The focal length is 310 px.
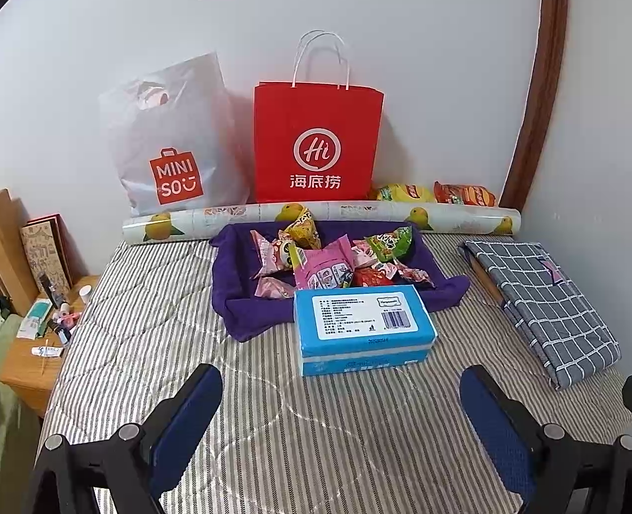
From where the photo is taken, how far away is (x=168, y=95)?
0.389 meters

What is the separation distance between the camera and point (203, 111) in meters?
0.432

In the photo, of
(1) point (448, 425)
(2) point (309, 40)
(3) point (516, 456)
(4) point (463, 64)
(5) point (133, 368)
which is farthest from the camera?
(4) point (463, 64)

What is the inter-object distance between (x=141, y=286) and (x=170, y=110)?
28.6 cm

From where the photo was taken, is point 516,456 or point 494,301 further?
point 494,301

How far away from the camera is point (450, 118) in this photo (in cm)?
63.7

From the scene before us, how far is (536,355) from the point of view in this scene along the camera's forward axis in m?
0.355

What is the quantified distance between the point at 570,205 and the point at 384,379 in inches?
25.85

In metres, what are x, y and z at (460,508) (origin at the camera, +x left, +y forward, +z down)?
(-0.138, 0.198, 0.245)

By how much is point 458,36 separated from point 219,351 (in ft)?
2.572

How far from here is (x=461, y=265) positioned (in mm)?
537

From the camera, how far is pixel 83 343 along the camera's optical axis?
0.335 meters

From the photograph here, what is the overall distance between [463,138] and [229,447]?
0.792m

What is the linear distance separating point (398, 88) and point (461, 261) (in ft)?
1.312

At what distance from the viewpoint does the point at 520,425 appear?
0.201 feet

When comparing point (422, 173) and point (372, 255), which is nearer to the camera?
point (372, 255)

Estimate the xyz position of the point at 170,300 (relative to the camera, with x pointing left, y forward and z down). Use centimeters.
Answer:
(22.1, 42.2, 6.2)

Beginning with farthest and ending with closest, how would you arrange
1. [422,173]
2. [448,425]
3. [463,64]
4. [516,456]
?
[422,173]
[463,64]
[448,425]
[516,456]

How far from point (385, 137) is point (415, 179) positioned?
140mm

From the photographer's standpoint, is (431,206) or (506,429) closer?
(506,429)

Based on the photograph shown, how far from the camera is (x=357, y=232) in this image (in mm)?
563

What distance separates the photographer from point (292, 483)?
0.229 metres

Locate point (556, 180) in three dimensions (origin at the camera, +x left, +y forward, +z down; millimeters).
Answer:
(-616, 597, -217)
